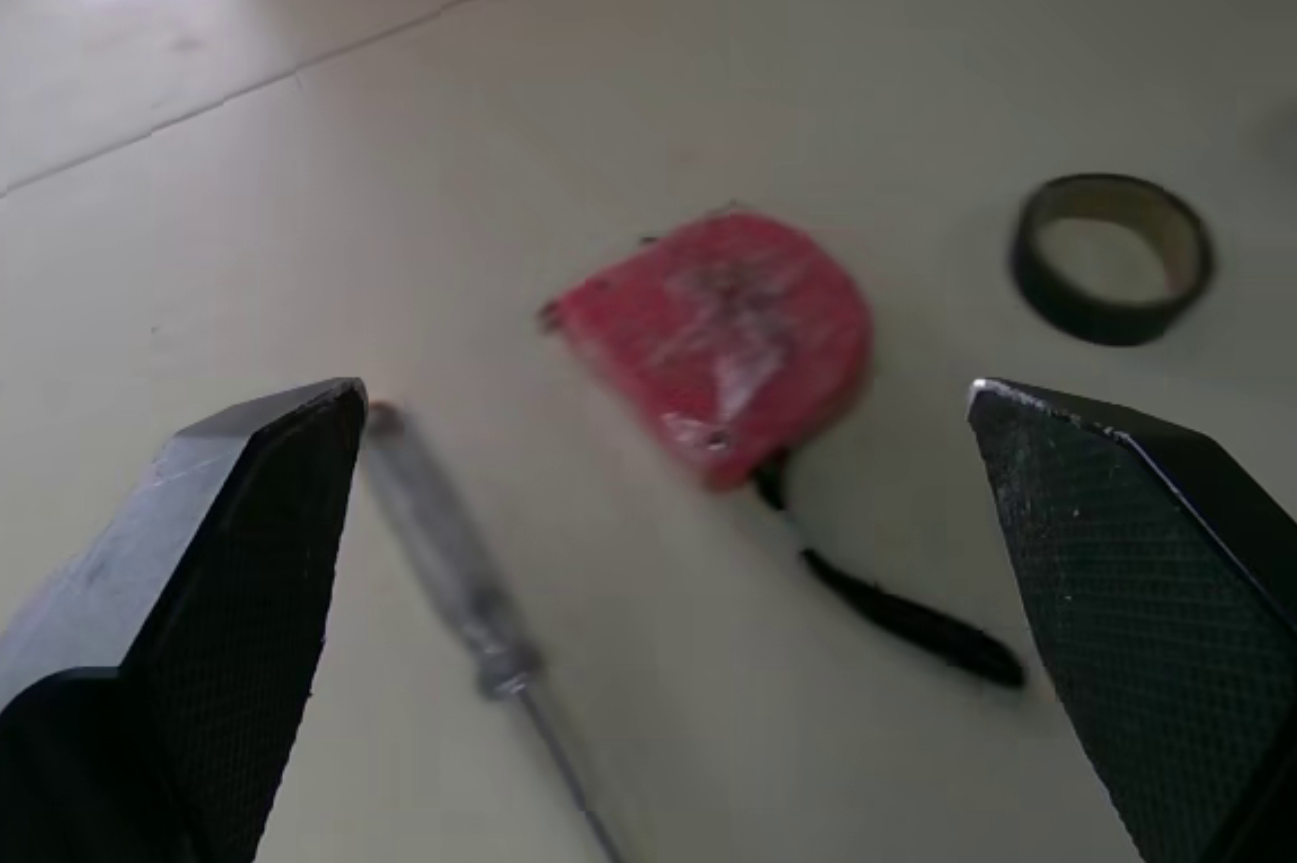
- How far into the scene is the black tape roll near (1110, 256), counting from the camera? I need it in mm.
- Approximately 206 mm.
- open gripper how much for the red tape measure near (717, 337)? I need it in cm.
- Something like 5.6 cm.
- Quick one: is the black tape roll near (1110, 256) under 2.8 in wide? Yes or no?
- yes
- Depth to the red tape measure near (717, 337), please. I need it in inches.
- I'd say 7.4 in.
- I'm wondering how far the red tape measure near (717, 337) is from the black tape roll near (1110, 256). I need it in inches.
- approx 3.9 in
